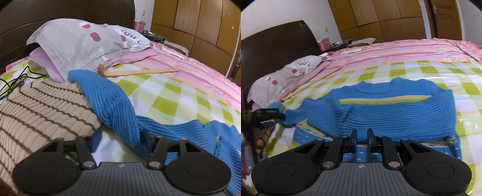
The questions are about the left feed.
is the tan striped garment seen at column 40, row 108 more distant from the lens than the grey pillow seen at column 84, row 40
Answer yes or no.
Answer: no
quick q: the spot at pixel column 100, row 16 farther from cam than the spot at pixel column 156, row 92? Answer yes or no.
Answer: yes
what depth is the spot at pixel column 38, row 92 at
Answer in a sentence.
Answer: Seen from the camera, the spot at pixel column 38, row 92 lies at a depth of 0.170 m.
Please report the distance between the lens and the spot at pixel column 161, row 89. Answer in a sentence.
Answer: The scene depth at the spot at pixel column 161, row 89 is 0.303 m.
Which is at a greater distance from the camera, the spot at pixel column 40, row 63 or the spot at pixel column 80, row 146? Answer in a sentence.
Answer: Of the spot at pixel column 40, row 63 and the spot at pixel column 80, row 146, the one sitting further away is the spot at pixel column 40, row 63.
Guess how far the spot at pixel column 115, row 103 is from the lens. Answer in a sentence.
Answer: The range from the camera to the spot at pixel column 115, row 103 is 0.171 m.
